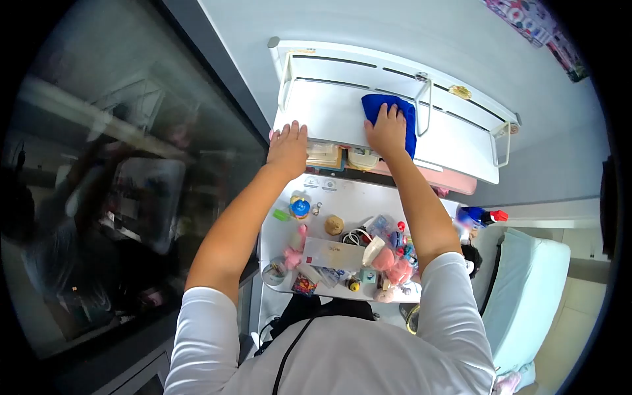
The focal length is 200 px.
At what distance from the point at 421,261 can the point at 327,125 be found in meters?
0.415

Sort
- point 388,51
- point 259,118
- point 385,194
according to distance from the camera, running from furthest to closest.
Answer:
point 259,118 > point 385,194 > point 388,51

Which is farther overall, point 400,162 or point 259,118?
point 259,118

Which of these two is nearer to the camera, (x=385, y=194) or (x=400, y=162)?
(x=400, y=162)

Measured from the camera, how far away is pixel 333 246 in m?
0.631

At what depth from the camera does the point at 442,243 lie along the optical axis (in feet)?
0.972

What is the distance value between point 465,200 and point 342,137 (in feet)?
2.321

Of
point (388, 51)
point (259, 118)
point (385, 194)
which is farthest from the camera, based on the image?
point (259, 118)

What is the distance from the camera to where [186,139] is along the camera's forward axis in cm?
92.4

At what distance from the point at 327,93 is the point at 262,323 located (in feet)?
5.037

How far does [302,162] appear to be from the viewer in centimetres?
45.4

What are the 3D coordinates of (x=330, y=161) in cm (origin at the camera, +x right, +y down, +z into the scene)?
(7.3, -14.9, 64.9)

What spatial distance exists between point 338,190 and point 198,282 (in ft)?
1.895

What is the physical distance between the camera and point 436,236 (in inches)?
12.00

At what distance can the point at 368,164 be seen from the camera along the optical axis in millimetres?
666

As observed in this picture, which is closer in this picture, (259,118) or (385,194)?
(385,194)

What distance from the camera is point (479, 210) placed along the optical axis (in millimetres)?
566

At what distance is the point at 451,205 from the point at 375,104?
542mm

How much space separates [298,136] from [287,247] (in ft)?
1.208

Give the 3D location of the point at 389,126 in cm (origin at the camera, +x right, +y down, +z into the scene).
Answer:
(20.1, -19.9, 44.3)

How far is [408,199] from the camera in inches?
14.44

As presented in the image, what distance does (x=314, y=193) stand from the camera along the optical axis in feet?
2.408

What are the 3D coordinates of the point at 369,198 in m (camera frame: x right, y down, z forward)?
(0.229, -0.033, 0.722)
